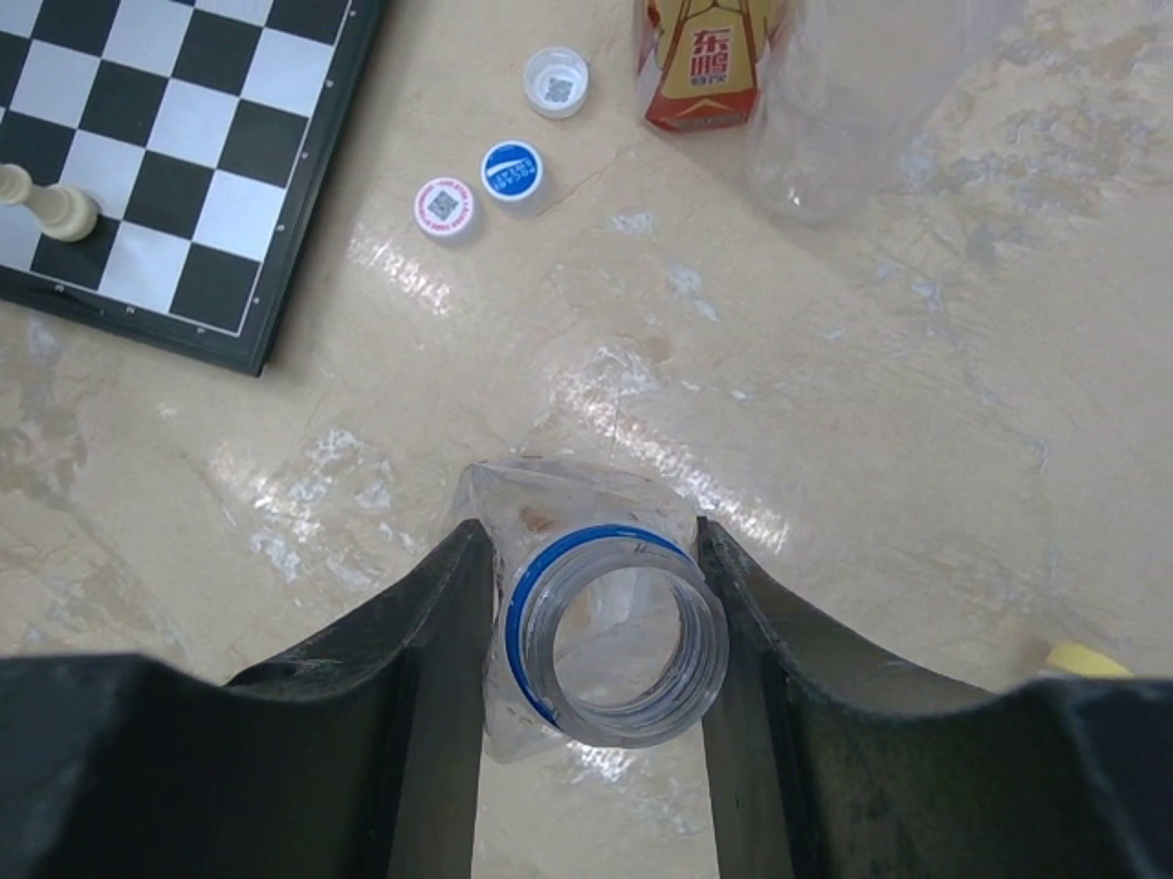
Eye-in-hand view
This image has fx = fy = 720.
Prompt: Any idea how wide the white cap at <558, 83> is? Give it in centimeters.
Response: About 3.2 centimeters

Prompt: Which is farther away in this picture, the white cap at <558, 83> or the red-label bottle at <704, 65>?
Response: The white cap

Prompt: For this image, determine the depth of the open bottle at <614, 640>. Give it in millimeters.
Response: About 124 millimeters

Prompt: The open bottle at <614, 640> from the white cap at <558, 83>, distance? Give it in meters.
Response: About 0.299 meters

